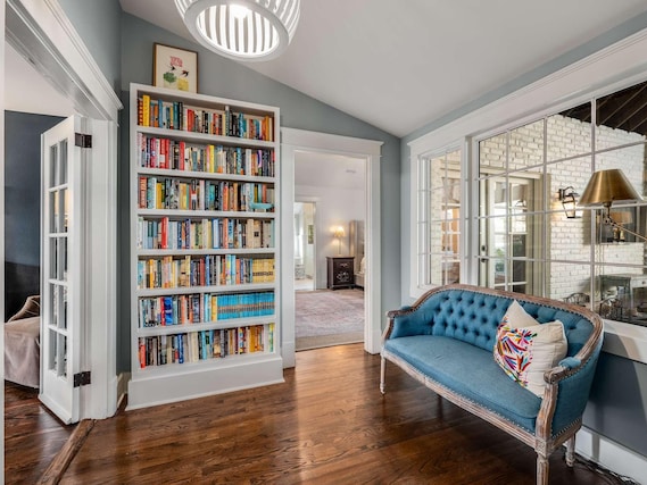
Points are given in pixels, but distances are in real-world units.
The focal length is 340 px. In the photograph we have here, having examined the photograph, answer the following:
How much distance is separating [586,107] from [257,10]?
2.14 metres

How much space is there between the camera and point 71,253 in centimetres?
229

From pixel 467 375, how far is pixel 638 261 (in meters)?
1.13

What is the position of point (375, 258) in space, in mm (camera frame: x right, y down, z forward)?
(568, 171, 3602)

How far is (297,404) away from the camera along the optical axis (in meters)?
2.53

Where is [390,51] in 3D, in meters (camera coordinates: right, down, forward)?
(0.49, -1.37, 2.40)

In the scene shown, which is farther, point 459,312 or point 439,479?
point 459,312

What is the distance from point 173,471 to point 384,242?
2.65 m

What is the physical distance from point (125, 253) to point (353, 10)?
2.41m

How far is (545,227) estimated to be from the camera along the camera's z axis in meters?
2.30

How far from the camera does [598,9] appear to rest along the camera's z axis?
5.52 feet

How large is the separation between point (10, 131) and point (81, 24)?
2.29 metres

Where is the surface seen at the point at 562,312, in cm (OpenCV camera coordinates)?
(146, 43, 200)

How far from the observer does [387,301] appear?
3.65 m

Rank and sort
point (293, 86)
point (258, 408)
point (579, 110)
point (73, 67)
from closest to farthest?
point (73, 67), point (579, 110), point (258, 408), point (293, 86)

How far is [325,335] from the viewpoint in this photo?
13.9 feet

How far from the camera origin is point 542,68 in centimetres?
218

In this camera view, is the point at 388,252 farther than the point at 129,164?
Yes

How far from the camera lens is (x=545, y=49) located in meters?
2.04

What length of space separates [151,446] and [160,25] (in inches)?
123

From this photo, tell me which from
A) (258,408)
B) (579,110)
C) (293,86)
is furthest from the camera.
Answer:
(293,86)

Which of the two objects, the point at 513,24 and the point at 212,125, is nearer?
the point at 513,24

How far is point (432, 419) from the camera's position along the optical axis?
230 centimetres
